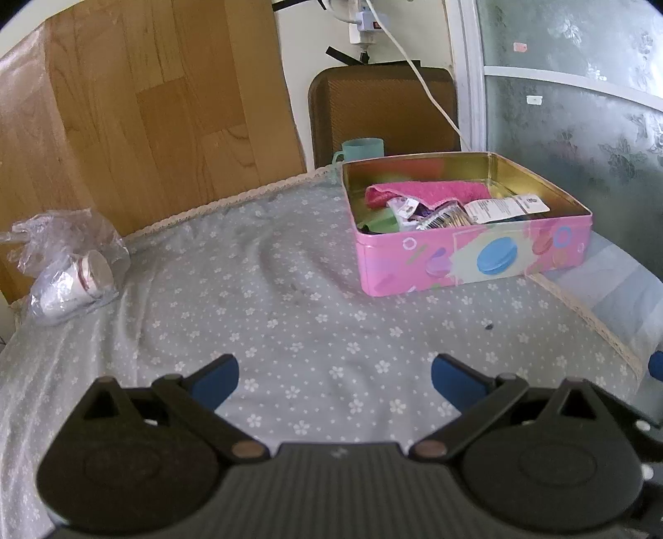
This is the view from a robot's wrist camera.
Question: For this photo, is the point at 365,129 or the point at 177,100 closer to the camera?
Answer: The point at 177,100.

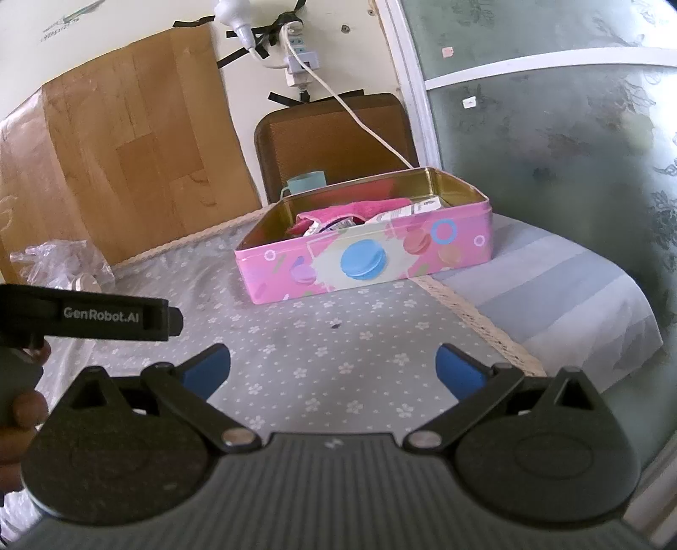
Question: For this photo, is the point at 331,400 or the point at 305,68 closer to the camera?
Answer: The point at 331,400.

